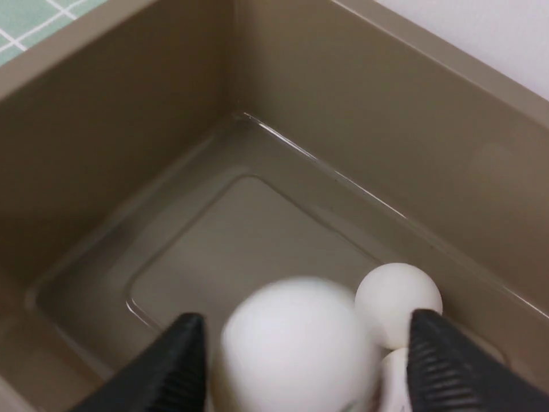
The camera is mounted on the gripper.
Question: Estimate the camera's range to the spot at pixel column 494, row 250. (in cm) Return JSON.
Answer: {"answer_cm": 28.0}

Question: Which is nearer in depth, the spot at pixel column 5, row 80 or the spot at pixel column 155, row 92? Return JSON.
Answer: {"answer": "spot at pixel column 5, row 80"}

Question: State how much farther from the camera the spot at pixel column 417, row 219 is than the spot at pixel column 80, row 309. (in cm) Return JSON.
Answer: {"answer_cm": 5.1}

